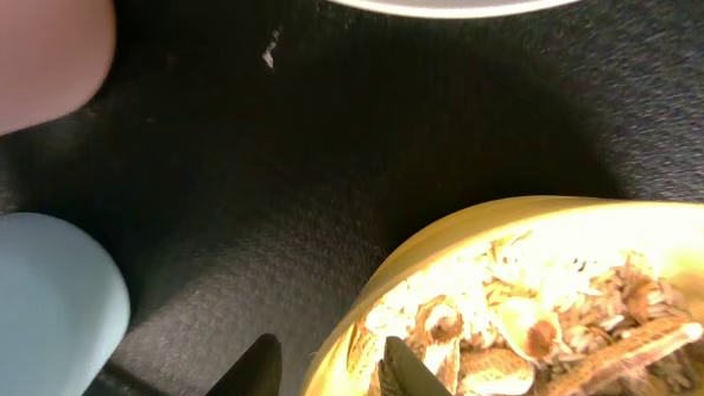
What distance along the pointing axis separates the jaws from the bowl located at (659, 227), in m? roughly 0.006 m
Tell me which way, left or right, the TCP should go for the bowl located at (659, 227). right
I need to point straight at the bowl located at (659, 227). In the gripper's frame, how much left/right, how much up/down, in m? right 0.076 m and up 0.032 m
